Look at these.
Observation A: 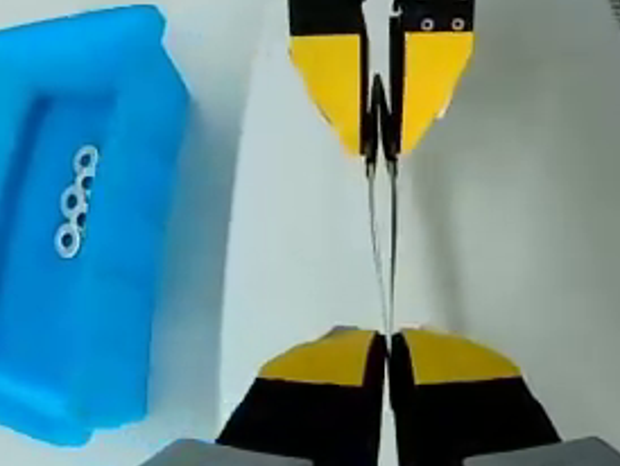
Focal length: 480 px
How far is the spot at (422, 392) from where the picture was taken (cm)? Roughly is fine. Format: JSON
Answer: {"answer_cm": 8}
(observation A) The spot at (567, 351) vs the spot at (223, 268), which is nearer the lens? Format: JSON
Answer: {"answer": "spot at (567, 351)"}
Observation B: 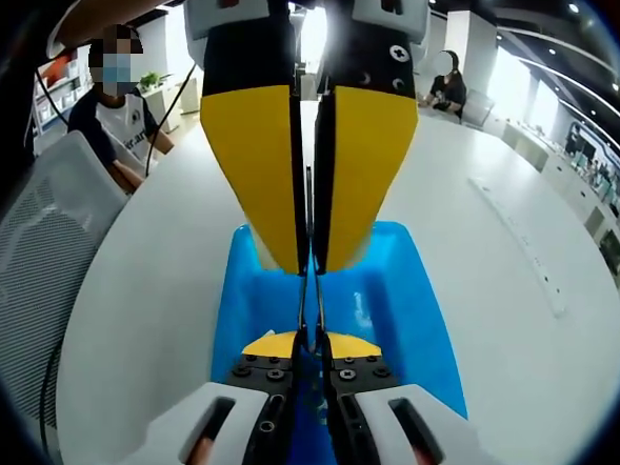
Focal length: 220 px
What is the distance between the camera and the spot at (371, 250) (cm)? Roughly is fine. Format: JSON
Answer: {"answer_cm": 17}
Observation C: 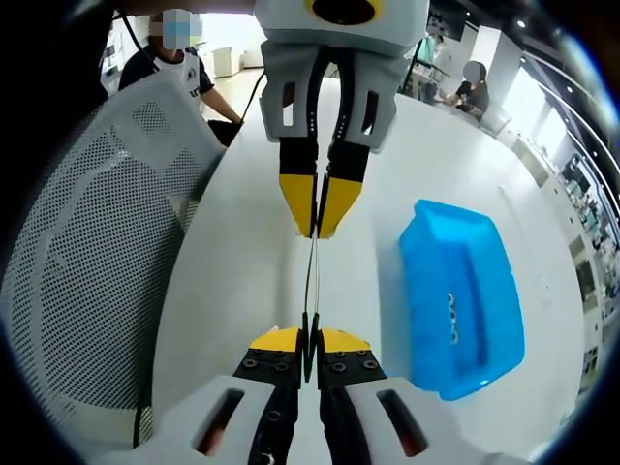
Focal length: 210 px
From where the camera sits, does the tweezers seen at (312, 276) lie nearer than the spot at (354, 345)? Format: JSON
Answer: {"answer": false}
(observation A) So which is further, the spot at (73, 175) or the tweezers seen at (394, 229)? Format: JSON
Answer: {"answer": "spot at (73, 175)"}
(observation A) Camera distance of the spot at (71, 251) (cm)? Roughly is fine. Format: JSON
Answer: {"answer_cm": 20}
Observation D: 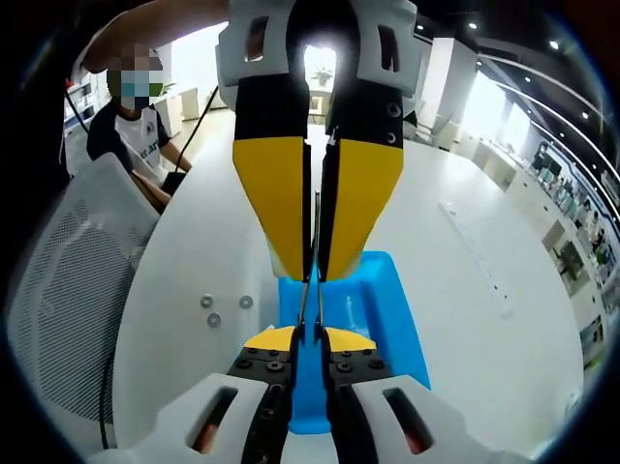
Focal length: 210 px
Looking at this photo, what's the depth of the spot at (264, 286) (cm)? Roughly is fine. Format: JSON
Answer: {"answer_cm": 23}
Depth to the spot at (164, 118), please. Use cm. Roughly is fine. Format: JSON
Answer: {"answer_cm": 199}
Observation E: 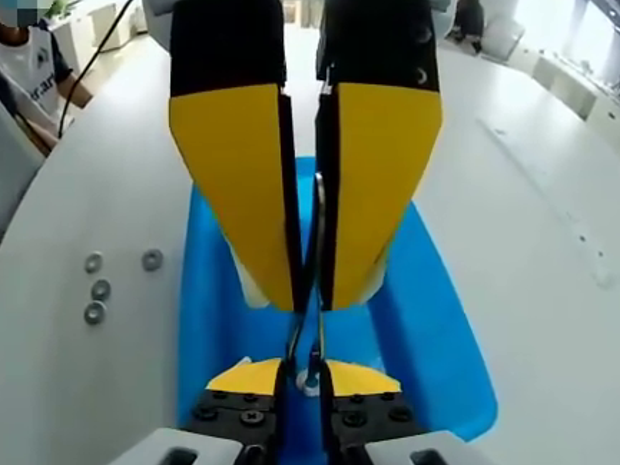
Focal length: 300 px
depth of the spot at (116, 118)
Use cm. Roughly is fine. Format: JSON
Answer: {"answer_cm": 30}
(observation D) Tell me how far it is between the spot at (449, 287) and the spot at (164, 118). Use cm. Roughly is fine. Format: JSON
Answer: {"answer_cm": 338}
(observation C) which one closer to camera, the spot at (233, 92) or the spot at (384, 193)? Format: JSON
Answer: {"answer": "spot at (384, 193)"}
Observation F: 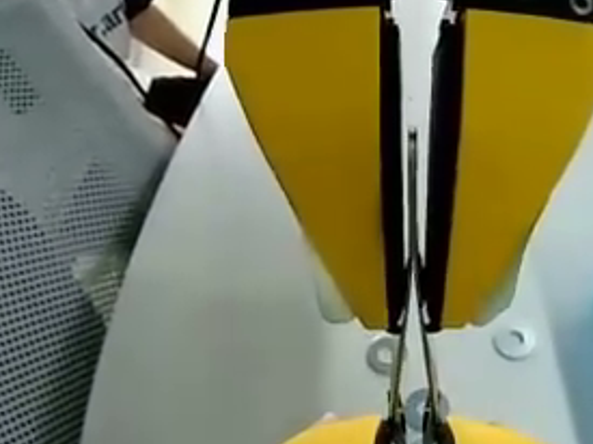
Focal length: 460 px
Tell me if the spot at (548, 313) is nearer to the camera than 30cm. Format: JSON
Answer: {"answer": true}
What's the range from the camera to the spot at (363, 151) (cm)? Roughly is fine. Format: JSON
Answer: {"answer_cm": 6}
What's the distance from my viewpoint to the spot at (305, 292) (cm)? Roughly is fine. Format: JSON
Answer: {"answer_cm": 19}
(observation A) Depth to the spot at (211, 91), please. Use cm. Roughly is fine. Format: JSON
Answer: {"answer_cm": 22}
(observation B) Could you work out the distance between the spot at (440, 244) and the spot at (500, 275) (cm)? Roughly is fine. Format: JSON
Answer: {"answer_cm": 9}
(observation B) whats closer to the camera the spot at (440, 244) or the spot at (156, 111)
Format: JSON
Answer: {"answer": "spot at (440, 244)"}
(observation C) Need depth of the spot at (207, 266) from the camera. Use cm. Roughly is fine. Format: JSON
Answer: {"answer_cm": 16}
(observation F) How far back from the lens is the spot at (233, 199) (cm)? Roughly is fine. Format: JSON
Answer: {"answer_cm": 24}
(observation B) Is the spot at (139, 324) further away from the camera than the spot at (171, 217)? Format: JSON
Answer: {"answer": false}
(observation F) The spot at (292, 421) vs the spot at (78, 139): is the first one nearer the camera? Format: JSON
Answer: {"answer": true}
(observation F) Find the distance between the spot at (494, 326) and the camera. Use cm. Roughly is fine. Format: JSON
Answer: {"answer_cm": 16}
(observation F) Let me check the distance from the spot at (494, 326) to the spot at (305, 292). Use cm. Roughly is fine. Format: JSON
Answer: {"answer_cm": 8}
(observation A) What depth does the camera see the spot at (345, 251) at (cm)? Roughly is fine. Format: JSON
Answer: {"answer_cm": 18}
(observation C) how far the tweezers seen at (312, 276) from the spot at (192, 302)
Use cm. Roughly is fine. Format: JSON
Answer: {"answer_cm": 11}
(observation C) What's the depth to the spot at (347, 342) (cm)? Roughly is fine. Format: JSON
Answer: {"answer_cm": 9}
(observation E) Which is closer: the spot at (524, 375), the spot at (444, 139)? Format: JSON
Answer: {"answer": "spot at (524, 375)"}
